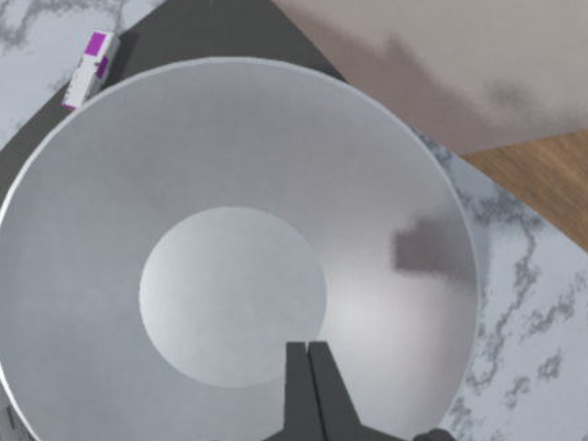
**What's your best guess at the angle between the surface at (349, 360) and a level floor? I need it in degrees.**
41

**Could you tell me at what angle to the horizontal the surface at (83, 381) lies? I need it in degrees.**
46

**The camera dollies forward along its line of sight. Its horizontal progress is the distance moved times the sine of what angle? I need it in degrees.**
10

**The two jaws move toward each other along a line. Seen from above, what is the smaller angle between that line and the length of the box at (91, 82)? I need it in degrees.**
71

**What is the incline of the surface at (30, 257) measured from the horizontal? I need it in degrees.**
52

